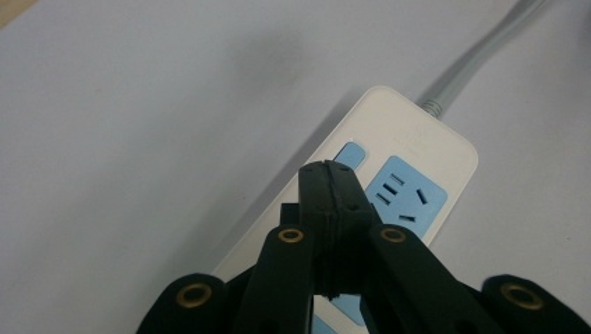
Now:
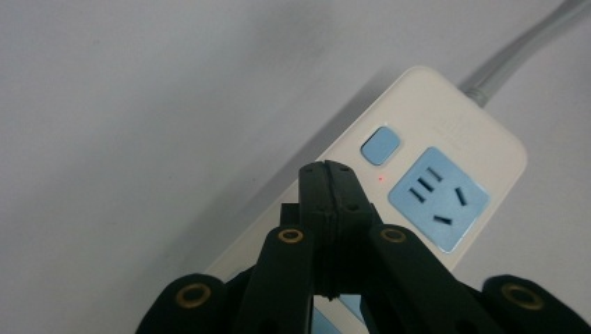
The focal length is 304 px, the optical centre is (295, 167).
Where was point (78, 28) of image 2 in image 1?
[80, 79]
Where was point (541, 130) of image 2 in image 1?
[497, 130]
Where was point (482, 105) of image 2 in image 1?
[438, 114]
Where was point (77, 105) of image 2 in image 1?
[83, 146]
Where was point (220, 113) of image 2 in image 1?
[210, 142]
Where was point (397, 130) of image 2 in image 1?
[362, 143]
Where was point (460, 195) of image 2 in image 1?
[421, 195]
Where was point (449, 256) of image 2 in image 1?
hidden
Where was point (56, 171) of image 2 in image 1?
[69, 206]
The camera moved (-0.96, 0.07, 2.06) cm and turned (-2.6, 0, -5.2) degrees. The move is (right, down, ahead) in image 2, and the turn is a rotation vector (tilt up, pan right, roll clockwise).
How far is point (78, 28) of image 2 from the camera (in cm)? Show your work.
Match in image 1: (80, 79)
Lens distortion: small
Corrected for the turn = (80, 79) rotated by (2.6, 0, 5.2) degrees = (86, 44)
Disparity in y = 44 - 28 = 16 px
Pixels from centre = 44 - 167 = -123 px
Depth = (focal length * move down - pixels from centre * move ahead) / disparity = (304 * 0.07 - (-123) * 2.06) / 16 = (21.28 - (-253.38)) / 16 = 274.66 / 16 = 17.2 cm
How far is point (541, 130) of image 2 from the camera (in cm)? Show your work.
Match in image 1: (497, 130)
Lens distortion: small
Corrected for the turn = (497, 130) rotated by (2.6, 0, 5.2) degrees = (501, 135)
Disparity in x = 501 - 541 = -40 px
Pixels from centre = 501 - 295 = 206 px
Depth = (focal length * move right - pixels from centre * move ahead) / disparity = (304 * (-0.96) - 206 * 2.06) / (-40) = (-291.84 - 424.36) / (-40) = -716.2 / (-40) = 17.9 cm
